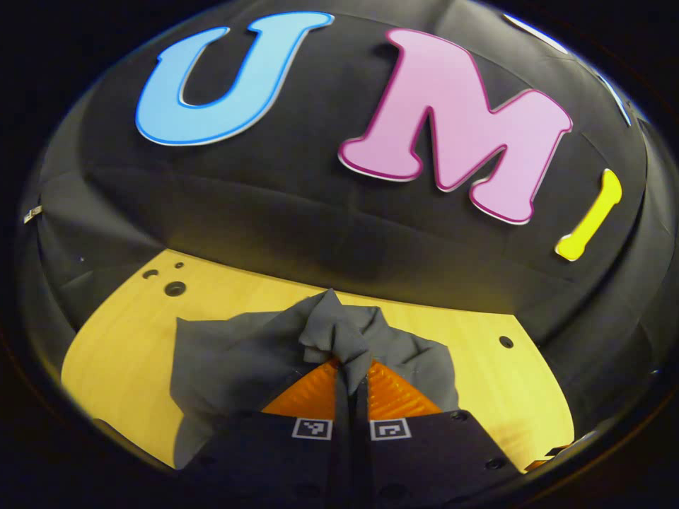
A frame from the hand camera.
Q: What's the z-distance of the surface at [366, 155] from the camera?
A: 0.282 m.
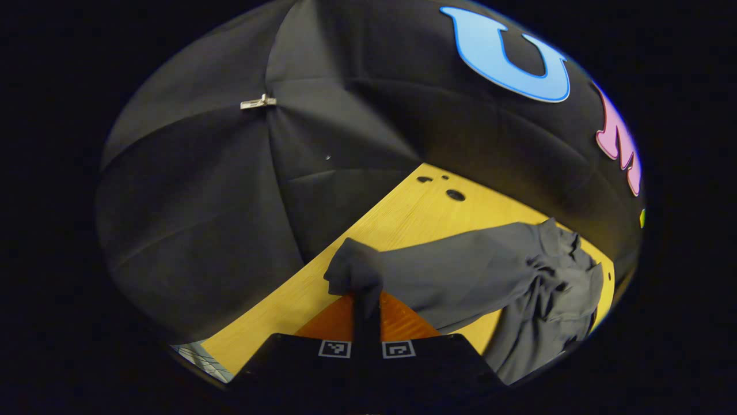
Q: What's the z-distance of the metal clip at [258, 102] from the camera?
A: 0.333 m.
